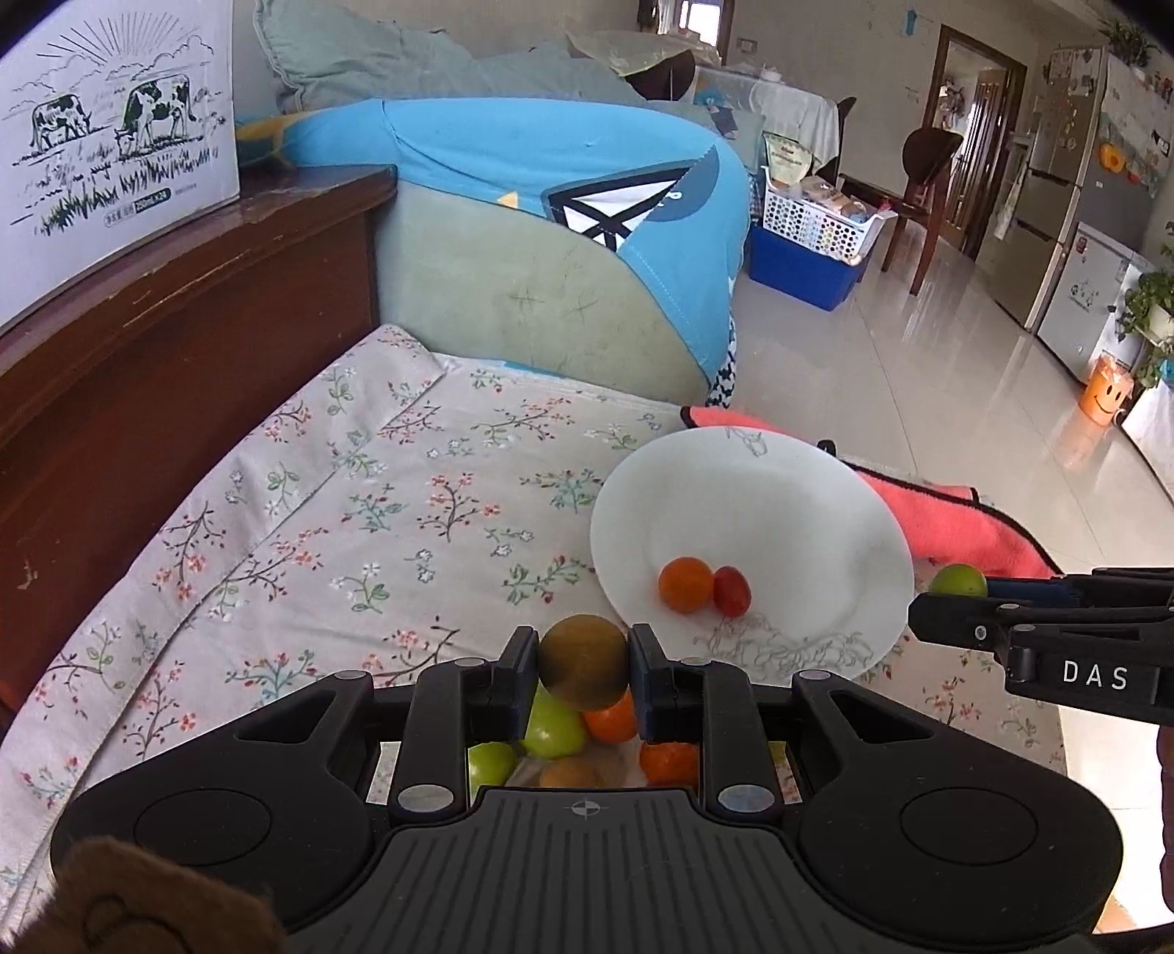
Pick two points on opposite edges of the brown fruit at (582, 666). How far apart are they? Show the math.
Real span ≈ 2.6 cm
Endpoints: (582, 614), (582, 710)
Apparent span = 710 − 614 = 96 px
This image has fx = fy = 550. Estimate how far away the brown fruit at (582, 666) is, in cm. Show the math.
Distance = focal length × real span ÷ apparent span = 550 × 2.6 ÷ 96 = 14.9 cm
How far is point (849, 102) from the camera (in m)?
1.916
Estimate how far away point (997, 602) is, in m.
0.149
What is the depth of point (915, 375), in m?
1.400
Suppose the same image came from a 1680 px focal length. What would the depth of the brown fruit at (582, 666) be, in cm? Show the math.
Distance = focal length × real span ÷ apparent span = 1680 × 2.6 ÷ 96 = 45.5 cm
